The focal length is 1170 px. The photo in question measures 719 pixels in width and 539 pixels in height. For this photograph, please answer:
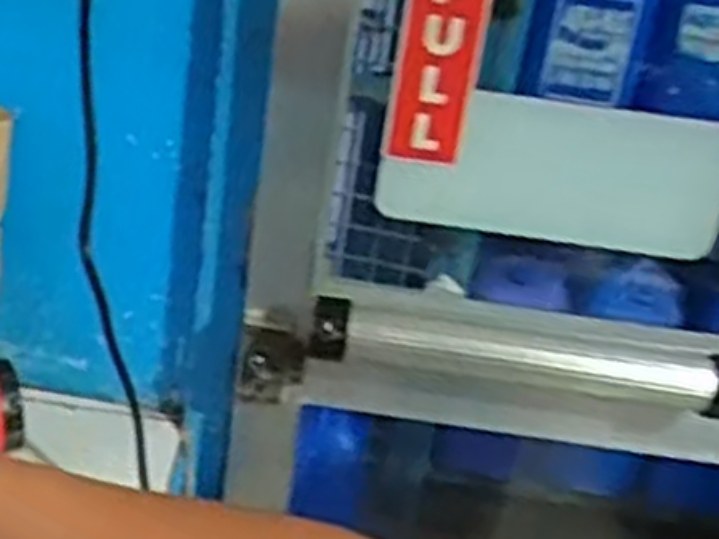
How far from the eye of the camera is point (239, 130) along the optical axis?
2.571 feet

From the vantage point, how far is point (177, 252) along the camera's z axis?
0.863 meters

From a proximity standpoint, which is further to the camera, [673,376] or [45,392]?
[45,392]

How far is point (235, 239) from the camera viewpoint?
84.0 cm

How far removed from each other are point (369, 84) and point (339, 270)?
86.6 cm

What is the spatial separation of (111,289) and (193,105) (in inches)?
6.92

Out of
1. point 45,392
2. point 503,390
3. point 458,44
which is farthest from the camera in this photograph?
point 45,392

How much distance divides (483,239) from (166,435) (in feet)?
0.996

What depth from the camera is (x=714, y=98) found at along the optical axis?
5.371ft

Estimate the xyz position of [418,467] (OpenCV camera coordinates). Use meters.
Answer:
(0.099, 0.338, 2.014)

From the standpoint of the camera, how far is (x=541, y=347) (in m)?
0.789

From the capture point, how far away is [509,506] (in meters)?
2.069

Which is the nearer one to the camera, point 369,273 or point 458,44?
point 458,44

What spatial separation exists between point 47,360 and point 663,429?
0.477 meters

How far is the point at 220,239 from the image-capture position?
33.14 inches

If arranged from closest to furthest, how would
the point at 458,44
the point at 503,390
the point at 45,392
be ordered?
the point at 458,44, the point at 503,390, the point at 45,392

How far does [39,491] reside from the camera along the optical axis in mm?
477

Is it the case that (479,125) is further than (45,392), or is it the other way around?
(45,392)

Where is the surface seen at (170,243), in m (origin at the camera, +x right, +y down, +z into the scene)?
(-0.140, -0.020, 0.860)

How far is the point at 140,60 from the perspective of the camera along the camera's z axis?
802mm

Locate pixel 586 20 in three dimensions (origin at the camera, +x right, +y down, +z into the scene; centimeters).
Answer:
(30.8, -34.0, 161.9)

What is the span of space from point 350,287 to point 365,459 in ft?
3.915

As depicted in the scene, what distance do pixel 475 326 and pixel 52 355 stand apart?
1.165 ft
